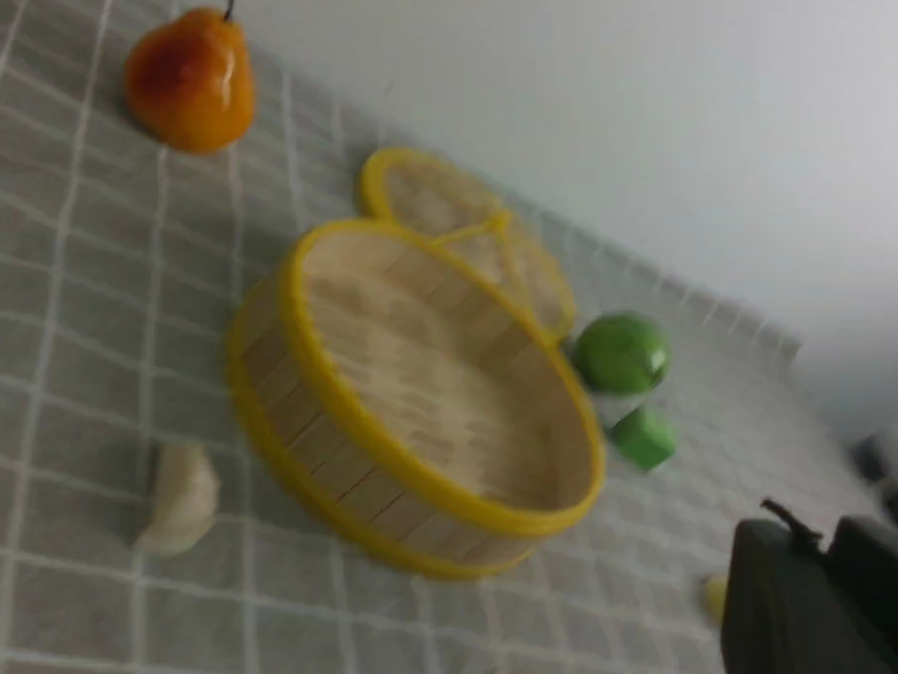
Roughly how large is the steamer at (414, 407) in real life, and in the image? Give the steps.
True size ~ 20.9 cm
Edges: (259, 284), (567, 528)
Size in the image = sqrt((567 - 259)**2 + (528 - 284)**2) = 393 px
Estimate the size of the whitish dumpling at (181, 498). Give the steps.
True size ~ 5.3 cm
Edges: (167, 556), (196, 442)
Size in the image = sqrt((196 - 167)**2 + (556 - 442)**2) = 118 px
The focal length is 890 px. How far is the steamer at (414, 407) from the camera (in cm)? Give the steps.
Distance = focal length * true size / size in the image = 890 * 20.9 / 393 = 47.3 cm
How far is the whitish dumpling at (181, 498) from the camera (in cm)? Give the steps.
Distance = focal length * true size / size in the image = 890 * 5.3 / 118 = 40.0 cm
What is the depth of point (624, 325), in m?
0.710
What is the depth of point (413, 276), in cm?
58.6
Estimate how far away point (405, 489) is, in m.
0.423
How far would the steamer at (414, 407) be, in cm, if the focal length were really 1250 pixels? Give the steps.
Distance = focal length * true size / size in the image = 1250 * 20.9 / 393 = 66.5 cm
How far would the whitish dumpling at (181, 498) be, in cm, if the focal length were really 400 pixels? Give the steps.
Distance = focal length * true size / size in the image = 400 * 5.3 / 118 = 18.0 cm
